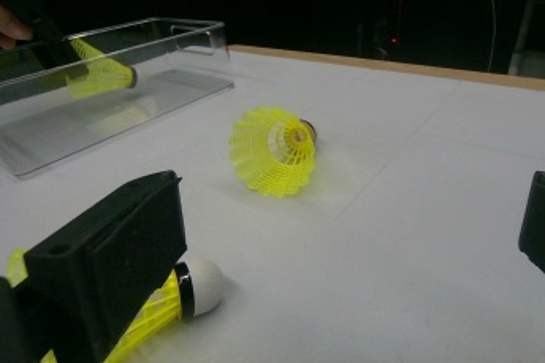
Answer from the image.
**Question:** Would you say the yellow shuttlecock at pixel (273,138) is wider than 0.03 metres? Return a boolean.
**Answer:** True

